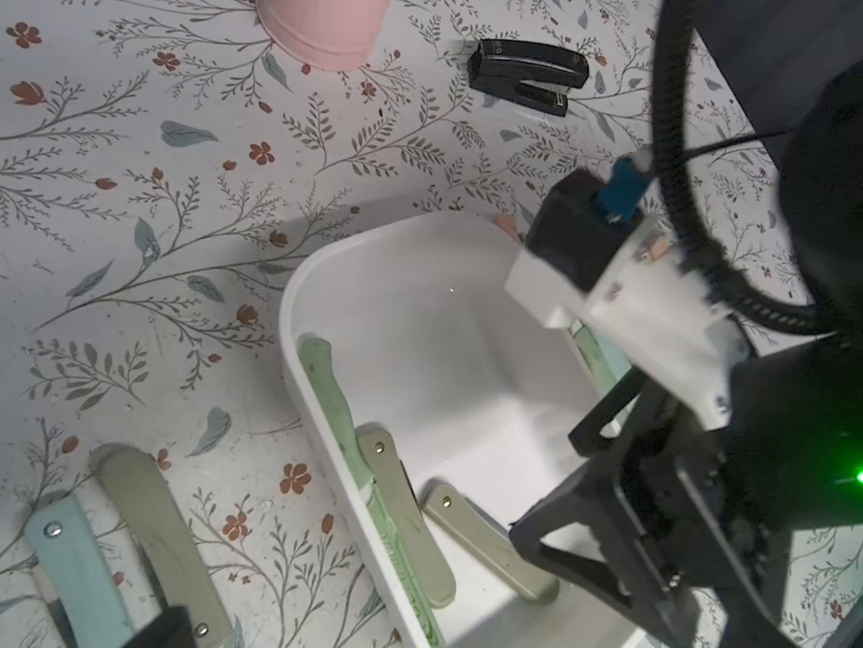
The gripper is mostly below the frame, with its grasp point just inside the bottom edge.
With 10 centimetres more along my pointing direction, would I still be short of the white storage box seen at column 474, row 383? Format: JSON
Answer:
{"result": true}
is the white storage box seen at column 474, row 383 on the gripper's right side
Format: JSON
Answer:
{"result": true}
